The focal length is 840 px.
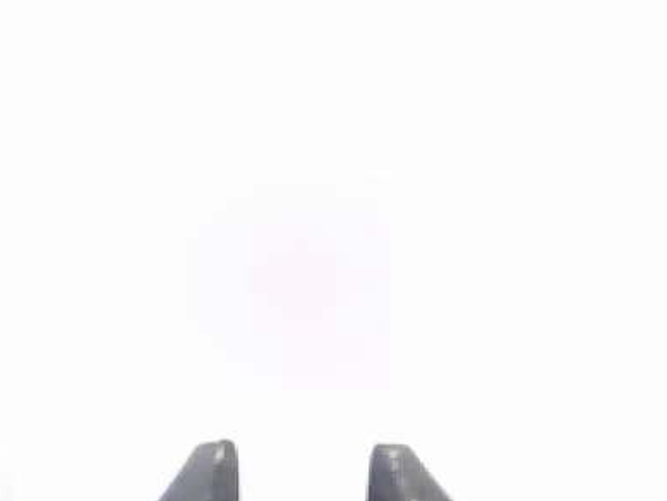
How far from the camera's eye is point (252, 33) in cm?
53.1

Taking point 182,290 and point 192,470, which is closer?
point 192,470

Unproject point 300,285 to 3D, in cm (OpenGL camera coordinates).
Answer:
(-2.2, -2.4, -57.4)

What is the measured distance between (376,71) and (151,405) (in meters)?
0.27

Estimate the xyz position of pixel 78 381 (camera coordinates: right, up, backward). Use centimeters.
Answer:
(-17.4, -8.9, -56.3)

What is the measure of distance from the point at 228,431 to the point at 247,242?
0.447 feet

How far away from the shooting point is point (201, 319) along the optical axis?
56.9cm

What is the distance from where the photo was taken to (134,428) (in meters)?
0.58

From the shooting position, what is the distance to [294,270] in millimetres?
571

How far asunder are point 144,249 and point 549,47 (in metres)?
0.29

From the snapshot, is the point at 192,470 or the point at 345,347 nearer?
the point at 192,470

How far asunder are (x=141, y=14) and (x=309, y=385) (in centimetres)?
27.0

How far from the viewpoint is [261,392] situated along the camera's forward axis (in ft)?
1.92

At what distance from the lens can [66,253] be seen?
1.787 feet

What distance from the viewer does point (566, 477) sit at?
627 mm

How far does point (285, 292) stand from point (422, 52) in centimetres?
18.0

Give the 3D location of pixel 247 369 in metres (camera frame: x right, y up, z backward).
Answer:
(-0.060, -0.083, -0.582)

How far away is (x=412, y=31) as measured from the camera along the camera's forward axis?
544 millimetres

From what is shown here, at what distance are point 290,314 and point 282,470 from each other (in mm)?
117

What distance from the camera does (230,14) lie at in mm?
526
